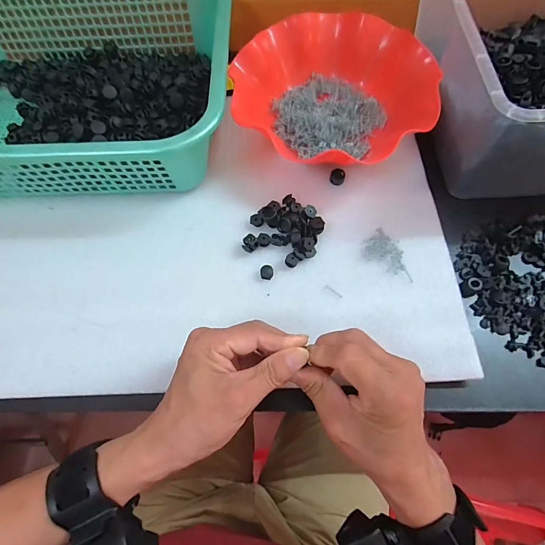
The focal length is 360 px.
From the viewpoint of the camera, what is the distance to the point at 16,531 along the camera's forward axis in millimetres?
236

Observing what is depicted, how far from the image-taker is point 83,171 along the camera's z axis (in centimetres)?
36.2

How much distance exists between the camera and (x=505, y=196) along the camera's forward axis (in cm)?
39.9

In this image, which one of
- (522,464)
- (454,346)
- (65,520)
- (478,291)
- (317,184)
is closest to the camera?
(65,520)

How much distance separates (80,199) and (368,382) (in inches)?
14.76

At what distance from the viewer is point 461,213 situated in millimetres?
398

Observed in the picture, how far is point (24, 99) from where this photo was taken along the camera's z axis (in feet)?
1.532

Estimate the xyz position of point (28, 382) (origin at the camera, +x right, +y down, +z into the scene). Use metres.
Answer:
(-0.227, 0.102, 0.332)

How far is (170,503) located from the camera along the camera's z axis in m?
0.418

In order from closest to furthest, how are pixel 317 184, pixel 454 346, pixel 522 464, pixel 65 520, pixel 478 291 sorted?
pixel 65 520, pixel 454 346, pixel 478 291, pixel 317 184, pixel 522 464

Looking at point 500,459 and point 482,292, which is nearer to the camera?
point 482,292

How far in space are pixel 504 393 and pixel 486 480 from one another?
33.90 inches

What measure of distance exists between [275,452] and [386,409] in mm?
340

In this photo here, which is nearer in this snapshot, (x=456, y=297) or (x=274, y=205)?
(x=456, y=297)

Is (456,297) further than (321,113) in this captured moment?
No

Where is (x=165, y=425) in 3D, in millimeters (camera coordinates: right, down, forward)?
(-73, 105, 244)

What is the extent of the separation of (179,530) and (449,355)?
1.088 ft

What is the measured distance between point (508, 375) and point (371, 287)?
146 millimetres

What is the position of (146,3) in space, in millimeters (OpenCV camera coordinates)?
(-162, -346, 460)

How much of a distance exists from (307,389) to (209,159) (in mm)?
294

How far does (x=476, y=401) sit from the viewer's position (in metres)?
0.323

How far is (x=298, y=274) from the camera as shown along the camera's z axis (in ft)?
1.196

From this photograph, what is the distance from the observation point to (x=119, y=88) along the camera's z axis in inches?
17.42
